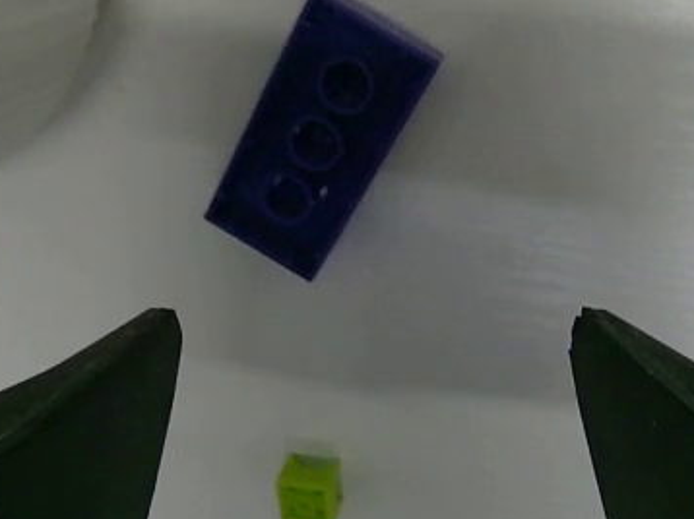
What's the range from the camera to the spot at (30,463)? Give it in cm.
8.8
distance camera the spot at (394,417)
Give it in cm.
21.5
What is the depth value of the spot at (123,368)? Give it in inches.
4.6
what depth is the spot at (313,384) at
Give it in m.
0.218
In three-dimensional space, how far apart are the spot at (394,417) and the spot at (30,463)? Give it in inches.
5.4
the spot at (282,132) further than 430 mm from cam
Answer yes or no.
No
